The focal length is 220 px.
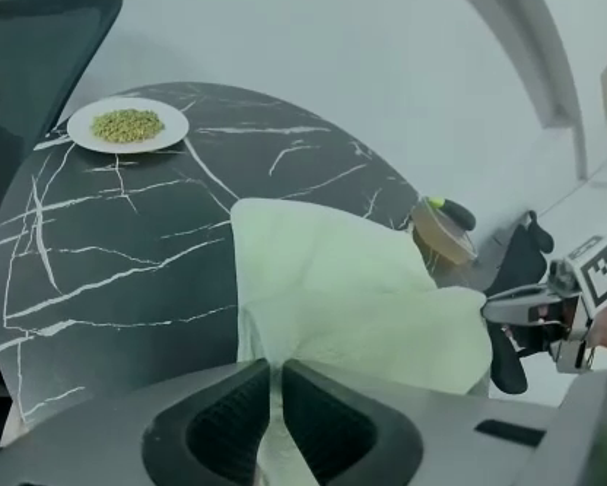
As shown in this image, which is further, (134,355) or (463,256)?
(463,256)

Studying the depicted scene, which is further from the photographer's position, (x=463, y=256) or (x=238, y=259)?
(x=463, y=256)

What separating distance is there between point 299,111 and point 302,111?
0.018 metres

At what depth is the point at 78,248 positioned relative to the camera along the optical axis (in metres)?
0.115

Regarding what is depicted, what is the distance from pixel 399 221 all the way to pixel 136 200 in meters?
0.410

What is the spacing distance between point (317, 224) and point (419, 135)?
75.2cm

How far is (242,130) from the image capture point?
33.7 cm

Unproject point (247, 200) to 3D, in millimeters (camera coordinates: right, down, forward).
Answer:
(-60, -47, 232)

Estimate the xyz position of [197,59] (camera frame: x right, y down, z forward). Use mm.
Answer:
(-274, -524, 473)

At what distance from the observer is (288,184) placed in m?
0.295

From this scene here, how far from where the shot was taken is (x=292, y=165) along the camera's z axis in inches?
13.23

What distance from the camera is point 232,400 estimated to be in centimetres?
6.8

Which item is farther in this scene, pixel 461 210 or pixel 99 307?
pixel 461 210

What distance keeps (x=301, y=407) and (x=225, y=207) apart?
18.9 centimetres

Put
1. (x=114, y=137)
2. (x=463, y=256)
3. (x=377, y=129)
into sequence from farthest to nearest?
(x=377, y=129) → (x=463, y=256) → (x=114, y=137)

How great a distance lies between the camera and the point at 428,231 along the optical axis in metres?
0.405

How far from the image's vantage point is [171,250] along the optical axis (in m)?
0.158

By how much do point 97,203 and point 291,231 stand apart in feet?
0.608

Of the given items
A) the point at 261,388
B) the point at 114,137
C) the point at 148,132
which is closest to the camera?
the point at 261,388

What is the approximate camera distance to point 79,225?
0.124 metres

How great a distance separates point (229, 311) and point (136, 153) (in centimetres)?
20.8

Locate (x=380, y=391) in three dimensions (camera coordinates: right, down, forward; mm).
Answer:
(30, 55, 71)

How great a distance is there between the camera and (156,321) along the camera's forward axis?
121 mm
